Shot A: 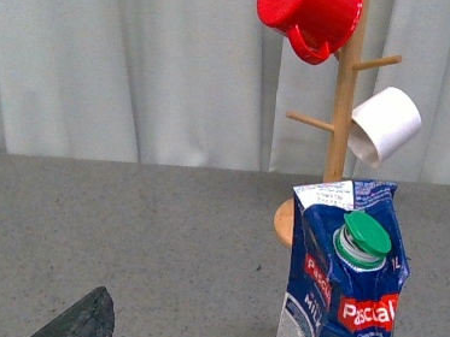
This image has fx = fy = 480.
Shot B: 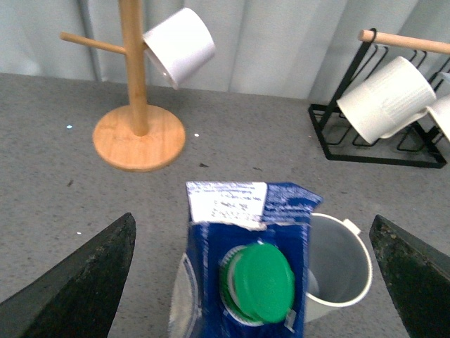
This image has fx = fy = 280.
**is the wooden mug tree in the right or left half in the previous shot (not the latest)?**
right

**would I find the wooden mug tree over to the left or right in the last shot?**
left

